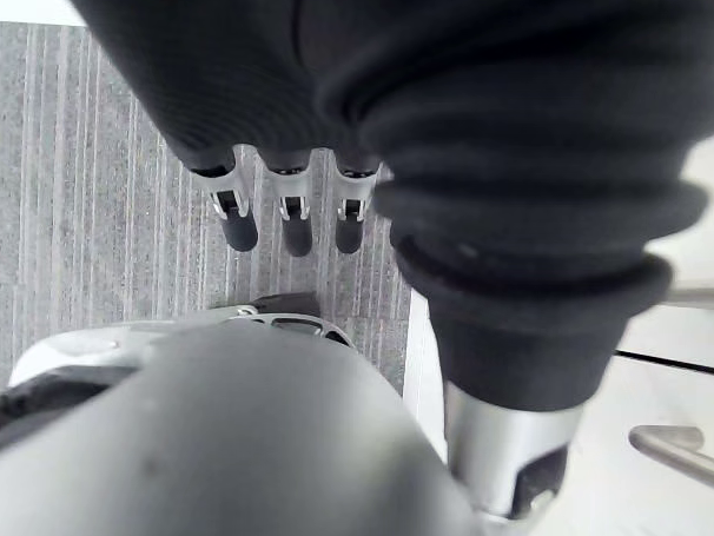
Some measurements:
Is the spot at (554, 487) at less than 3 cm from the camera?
No.
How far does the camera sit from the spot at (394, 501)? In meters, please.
Roughly 0.069 m.
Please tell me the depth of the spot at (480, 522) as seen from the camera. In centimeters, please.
Roughly 6.7 cm.
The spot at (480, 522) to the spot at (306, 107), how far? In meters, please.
Roughly 0.092 m.
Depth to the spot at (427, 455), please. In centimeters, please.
Roughly 8.0 cm.
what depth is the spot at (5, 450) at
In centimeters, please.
Roughly 7.4 cm.
